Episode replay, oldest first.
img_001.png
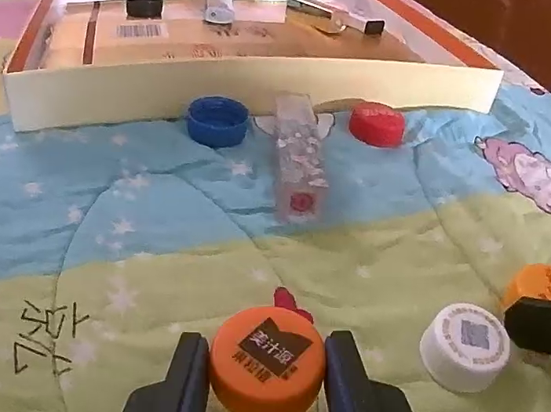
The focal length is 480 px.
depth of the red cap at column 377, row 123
9.6 inches
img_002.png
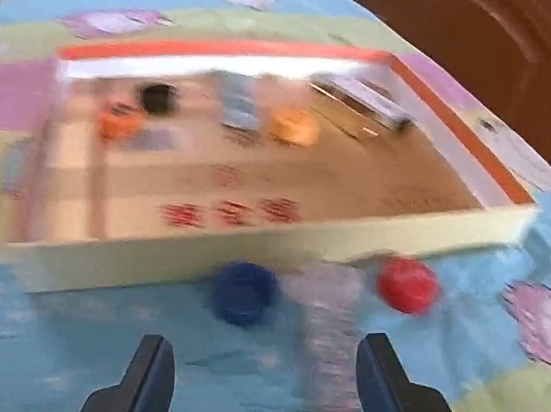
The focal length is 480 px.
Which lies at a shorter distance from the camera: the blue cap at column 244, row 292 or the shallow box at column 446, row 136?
the blue cap
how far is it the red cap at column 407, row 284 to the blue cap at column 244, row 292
3.2 inches
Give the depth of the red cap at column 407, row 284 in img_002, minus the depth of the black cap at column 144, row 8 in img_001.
-4.3 inches
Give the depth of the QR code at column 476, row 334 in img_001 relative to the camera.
5.7 inches
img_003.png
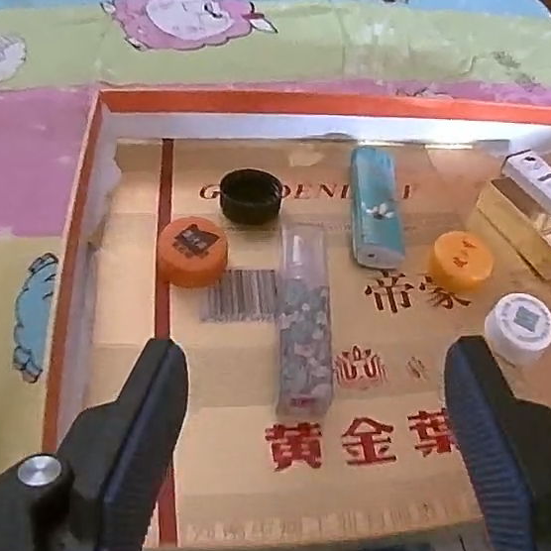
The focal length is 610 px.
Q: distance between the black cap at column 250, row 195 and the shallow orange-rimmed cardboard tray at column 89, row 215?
3.0 inches
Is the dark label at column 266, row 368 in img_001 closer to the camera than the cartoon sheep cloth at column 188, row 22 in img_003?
yes
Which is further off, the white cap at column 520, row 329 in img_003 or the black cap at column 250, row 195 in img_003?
the black cap
